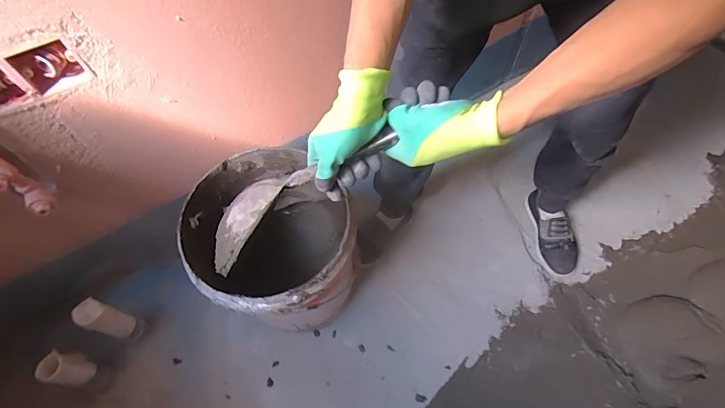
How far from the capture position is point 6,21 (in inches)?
18.98

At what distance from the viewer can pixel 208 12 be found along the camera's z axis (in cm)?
60.8

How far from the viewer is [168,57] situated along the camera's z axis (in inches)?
24.67

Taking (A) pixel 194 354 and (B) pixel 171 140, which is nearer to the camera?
(B) pixel 171 140

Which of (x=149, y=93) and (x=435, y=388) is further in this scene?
(x=435, y=388)

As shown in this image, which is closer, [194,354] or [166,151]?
[166,151]

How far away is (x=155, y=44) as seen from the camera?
60.0 centimetres

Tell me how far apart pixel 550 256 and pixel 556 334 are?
18.9 centimetres

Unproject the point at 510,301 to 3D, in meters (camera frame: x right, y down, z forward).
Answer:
(0.355, 0.233, 0.930)

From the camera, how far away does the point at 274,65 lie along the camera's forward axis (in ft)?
2.453

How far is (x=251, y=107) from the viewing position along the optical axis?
794 mm

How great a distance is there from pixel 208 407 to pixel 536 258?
838 mm

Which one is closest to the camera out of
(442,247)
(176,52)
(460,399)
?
(176,52)

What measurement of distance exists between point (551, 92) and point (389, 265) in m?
0.672

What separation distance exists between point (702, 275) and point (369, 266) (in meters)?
0.793

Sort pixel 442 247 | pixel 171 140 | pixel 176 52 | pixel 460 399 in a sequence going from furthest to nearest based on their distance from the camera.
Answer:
pixel 442 247, pixel 460 399, pixel 171 140, pixel 176 52

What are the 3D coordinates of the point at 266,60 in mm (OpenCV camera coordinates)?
(-181, -270, 733)

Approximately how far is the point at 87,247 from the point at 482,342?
932 mm

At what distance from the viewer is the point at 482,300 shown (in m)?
0.935

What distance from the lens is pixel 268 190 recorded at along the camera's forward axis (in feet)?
1.581

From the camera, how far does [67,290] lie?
889 millimetres

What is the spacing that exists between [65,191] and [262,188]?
0.490 m

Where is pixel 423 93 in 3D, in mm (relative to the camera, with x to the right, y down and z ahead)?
(70, -128, 447)
